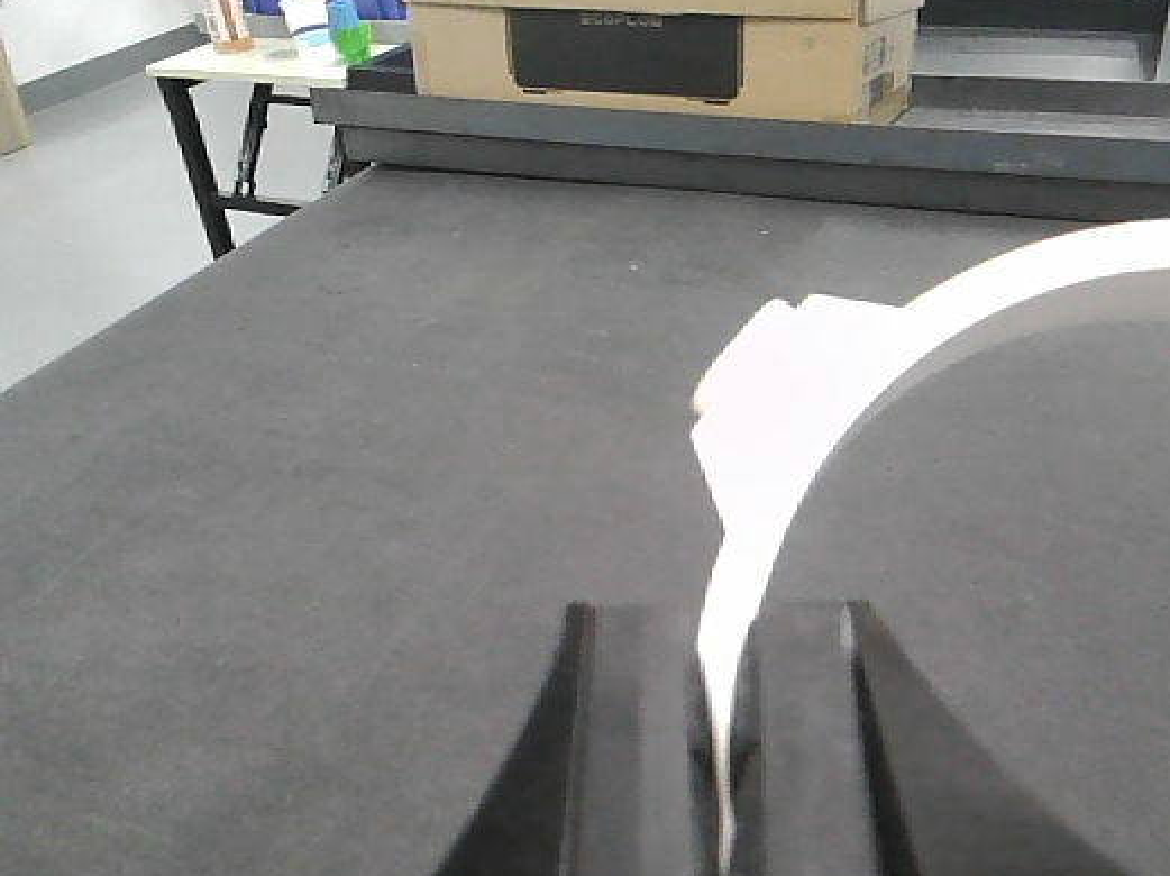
For the cardboard box at [800, 70], is its width over 4 cm?

Yes

how long the cardboard box at [800, 70] is? Reply in plain English.

Roughly 49.8 cm.

How far away does the white curved PVC pipe at [811, 369] sit from the point where this was shot? Reply in plain English.

It's about 12.5 cm away.

How far from the camera would you say the bottle at [227, 25] is? Reply in plain English.

It's roughly 175.3 cm from the lens.

From where this photo was taken, how far away is the cardboard box at [800, 70]? Reply in plain English.

I'd estimate 101.7 cm.

